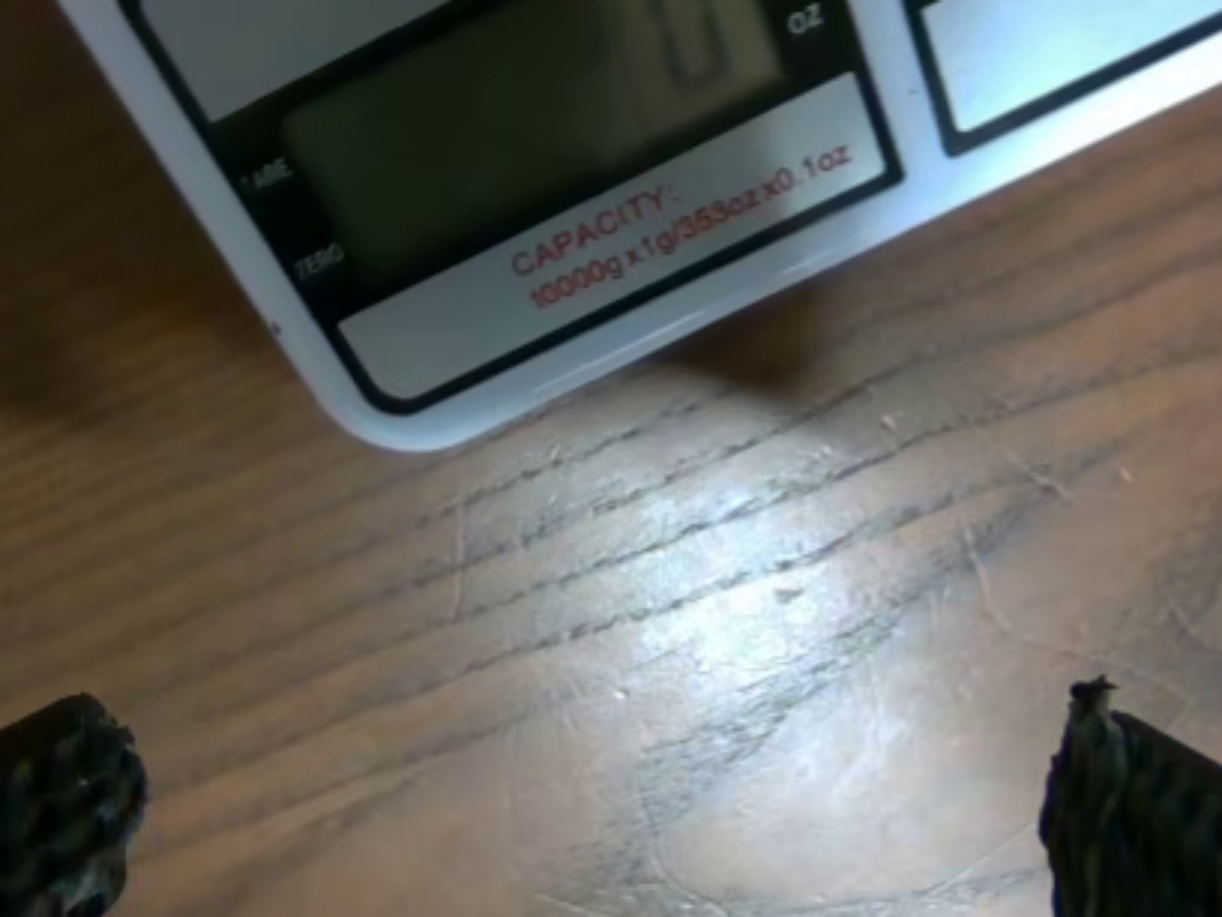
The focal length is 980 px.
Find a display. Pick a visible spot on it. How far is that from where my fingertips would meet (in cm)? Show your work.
Where the fingertips would meet: at (589, 767), depth ≈ 9.5 cm
Display: at (516, 109), depth ≈ 10.5 cm
Ahead = object depth - fingertip depth = 10.5 - 9.5 = 1.0 cm
Right of the fingertips ≈ -0.8 cm
Down from the fingertips ≈ -6.8 cm
Straight-line distance = √(ahead² + right² + down²) = √(1.0² + (-0.8)² + (-6.8)²) = 6.9 cm
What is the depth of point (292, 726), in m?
0.149
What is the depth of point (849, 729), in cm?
15.6
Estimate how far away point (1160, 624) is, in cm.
15.3
